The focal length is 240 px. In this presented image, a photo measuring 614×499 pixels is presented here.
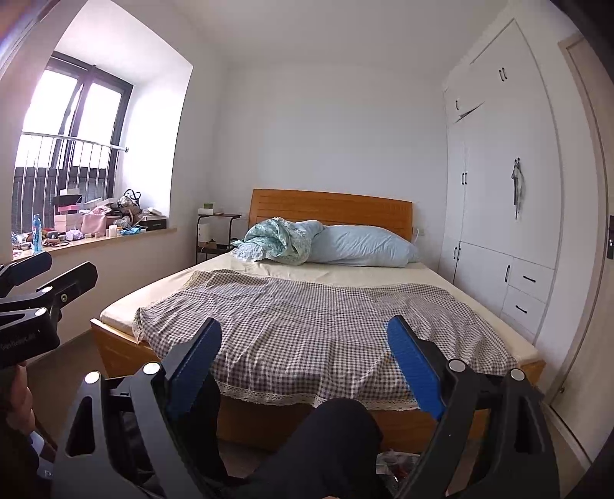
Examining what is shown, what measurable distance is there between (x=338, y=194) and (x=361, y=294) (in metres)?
1.518

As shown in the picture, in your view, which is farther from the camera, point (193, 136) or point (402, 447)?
point (193, 136)

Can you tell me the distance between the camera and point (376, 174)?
2.383 m

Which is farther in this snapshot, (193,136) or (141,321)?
(193,136)

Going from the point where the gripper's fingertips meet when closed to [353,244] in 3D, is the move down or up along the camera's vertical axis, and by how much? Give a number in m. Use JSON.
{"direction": "up", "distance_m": 0.118}

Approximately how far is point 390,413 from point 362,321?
395 mm

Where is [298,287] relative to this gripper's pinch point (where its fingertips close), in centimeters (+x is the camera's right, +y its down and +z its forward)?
(-3.8, 13.1, 110.2)

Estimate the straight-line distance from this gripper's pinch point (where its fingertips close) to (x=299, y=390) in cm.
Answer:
49.8

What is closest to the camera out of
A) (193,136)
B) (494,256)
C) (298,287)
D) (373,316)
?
(373,316)

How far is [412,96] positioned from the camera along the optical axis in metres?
2.154

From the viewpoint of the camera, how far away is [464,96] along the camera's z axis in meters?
1.581

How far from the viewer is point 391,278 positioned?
148.8cm

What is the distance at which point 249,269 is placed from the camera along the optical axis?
1.489m

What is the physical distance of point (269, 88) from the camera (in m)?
2.333

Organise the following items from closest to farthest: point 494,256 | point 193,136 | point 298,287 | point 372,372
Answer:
point 372,372
point 298,287
point 494,256
point 193,136

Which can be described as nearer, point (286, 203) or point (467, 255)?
point (467, 255)

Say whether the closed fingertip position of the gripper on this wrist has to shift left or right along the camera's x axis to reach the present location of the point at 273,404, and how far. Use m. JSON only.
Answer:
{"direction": "left", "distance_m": 0.083}

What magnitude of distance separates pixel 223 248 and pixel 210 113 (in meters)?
1.616

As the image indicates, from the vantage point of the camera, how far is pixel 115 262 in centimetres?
130.2

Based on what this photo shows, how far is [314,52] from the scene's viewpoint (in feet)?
6.674

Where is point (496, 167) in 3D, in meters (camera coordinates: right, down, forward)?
(1.517, -0.698, 1.317)

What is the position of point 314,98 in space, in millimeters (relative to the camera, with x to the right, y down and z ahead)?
(110, -1804, 2302)

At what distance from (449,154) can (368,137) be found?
97.7 cm

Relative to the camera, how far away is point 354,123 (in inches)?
90.92

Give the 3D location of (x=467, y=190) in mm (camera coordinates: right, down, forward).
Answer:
(1577, -632, 1843)

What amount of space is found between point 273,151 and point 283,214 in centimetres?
75.4

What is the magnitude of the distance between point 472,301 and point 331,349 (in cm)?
93.1
